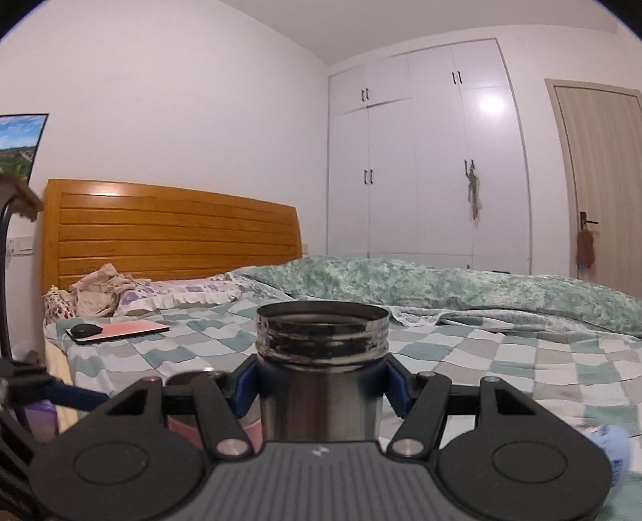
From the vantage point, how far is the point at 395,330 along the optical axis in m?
0.82

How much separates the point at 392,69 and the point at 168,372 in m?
2.76

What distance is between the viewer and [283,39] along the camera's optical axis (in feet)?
6.34

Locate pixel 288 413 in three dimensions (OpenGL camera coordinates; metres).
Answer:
(-0.013, -0.048, -0.108)

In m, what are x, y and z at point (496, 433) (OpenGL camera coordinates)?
(0.040, -0.034, -0.055)

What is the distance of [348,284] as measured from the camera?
47.59 inches

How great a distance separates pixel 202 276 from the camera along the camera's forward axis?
156.8 centimetres

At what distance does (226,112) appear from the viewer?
1667 millimetres

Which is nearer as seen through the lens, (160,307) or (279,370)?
(279,370)

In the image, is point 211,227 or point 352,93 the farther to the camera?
point 352,93

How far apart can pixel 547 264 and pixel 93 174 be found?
8.834ft

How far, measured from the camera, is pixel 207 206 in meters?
1.59

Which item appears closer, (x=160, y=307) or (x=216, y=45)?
(x=160, y=307)

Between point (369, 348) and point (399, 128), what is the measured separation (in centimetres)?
246.7

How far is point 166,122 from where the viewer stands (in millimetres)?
1358

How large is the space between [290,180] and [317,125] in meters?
0.68

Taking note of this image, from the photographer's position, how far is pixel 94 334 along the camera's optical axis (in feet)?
1.93
